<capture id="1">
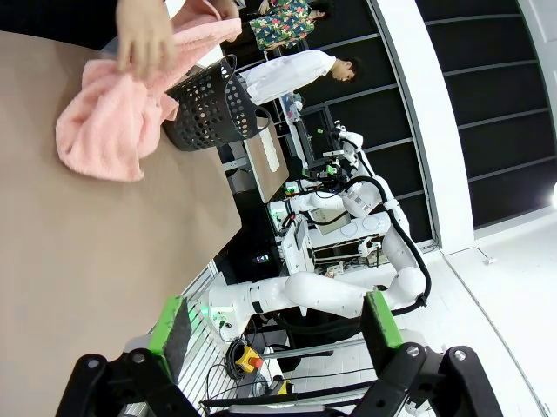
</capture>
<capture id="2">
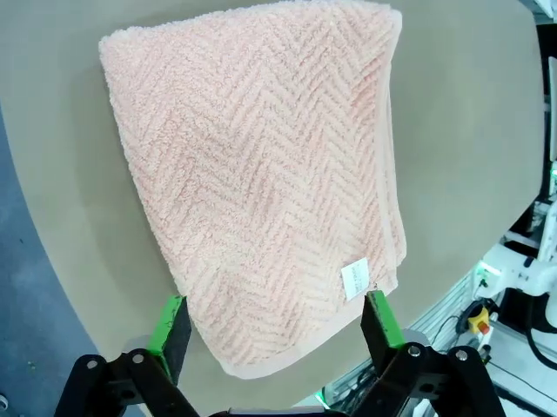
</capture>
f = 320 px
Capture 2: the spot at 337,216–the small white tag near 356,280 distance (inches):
3
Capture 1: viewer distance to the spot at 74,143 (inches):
17
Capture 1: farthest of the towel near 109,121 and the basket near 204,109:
basket
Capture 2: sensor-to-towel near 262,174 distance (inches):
8
